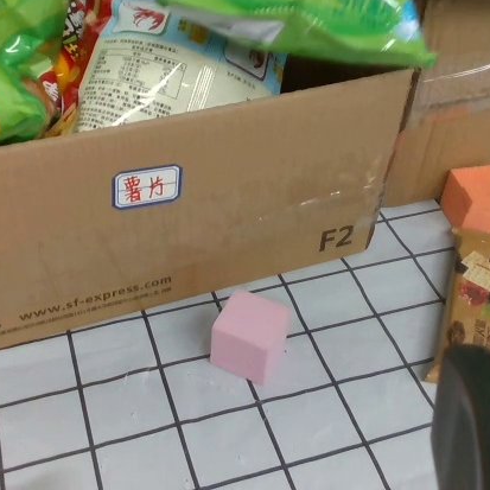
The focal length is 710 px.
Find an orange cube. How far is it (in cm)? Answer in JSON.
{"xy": [478, 199], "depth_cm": 50.8}
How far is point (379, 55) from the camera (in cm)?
36.1
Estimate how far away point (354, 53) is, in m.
0.362
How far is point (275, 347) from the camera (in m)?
0.416
